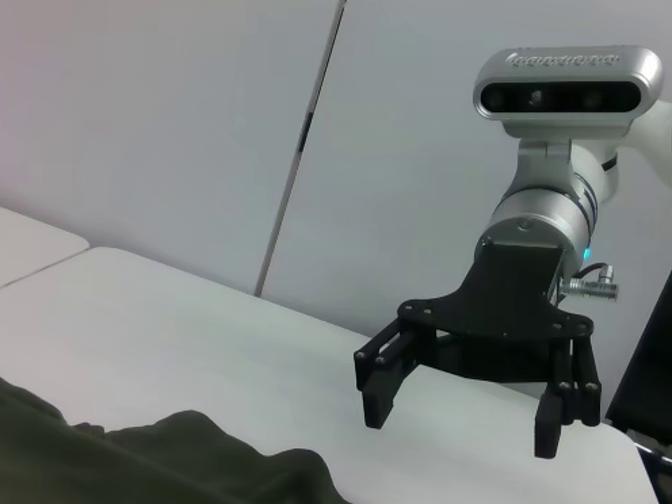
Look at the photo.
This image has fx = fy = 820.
<question>Estimate the distance from the camera to the shirt at (103, 503). Measure in centimetres.</question>
<answer>I'd say 44.8 centimeters.</answer>
<question>Depth comparison between the spot at (6, 217) and the spot at (268, 480): which is farther?</question>
<answer>Probably the spot at (6, 217).</answer>
<question>How far off is the spot at (296, 94) from whoever took this picture in centimetres?</question>
<answer>The camera is 78.3 centimeters from the spot at (296, 94).</answer>
<question>distance from camera to the spot at (83, 16) in centimetres?</question>
<answer>The spot at (83, 16) sits about 80.3 centimeters away.</answer>
